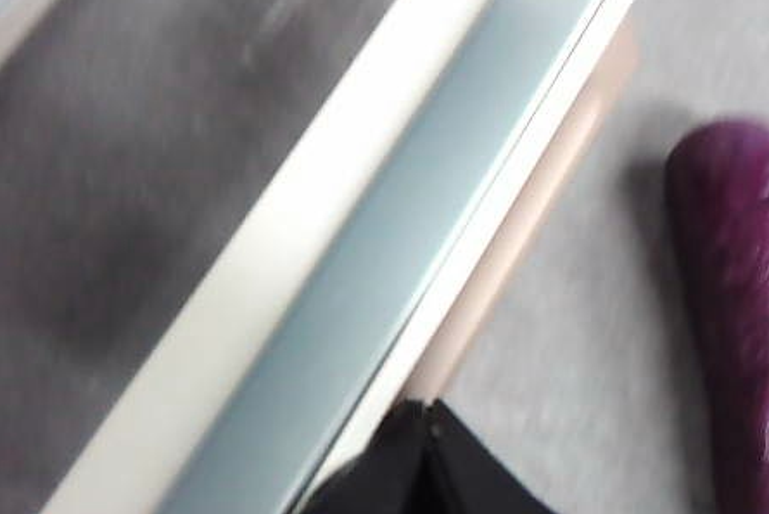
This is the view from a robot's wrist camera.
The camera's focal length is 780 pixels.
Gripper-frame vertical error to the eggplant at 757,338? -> 25 mm down.
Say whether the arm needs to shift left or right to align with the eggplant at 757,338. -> Right.
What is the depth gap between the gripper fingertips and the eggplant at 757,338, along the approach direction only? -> About 96 mm.
